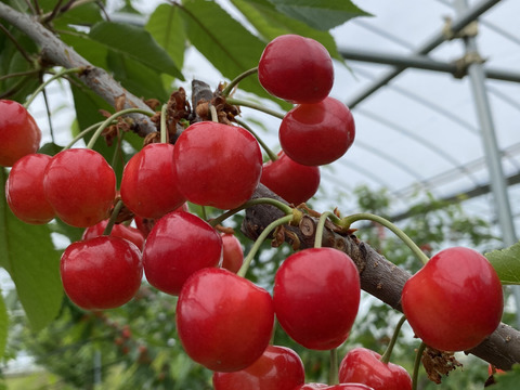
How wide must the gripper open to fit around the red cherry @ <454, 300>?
0.9 inches
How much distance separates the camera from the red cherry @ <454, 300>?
7.8 inches
